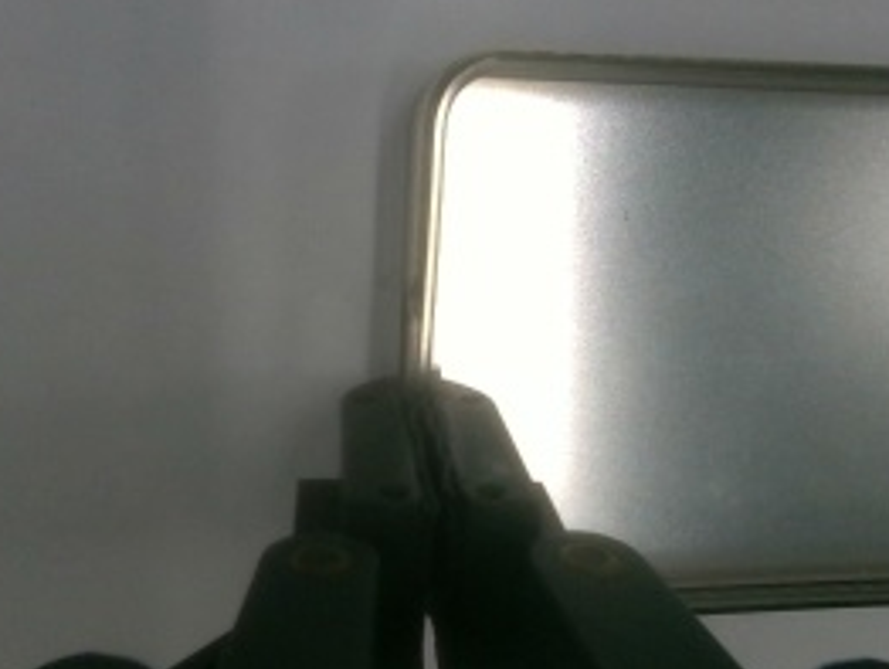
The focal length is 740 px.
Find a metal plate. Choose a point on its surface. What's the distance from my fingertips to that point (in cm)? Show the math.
Where the fingertips would meet: at (400, 426), depth ≈ 11.2 cm
Metal plate: at (741, 246), depth ≈ 9.7 cm
Forward = object depth - fingertip depth = 9.7 - 11.2 = -1.5 cm
Right of the fingertips ≈ 4.4 cm
Down from the fingertips ≈ -2.5 cm
Total distance = √(forward² + right² + down²) = √((-1.5)² + 4.4² + (-2.5)²) = 5.3 cm
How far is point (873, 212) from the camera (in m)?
0.098
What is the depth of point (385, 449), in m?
0.081
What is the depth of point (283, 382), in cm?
11.1
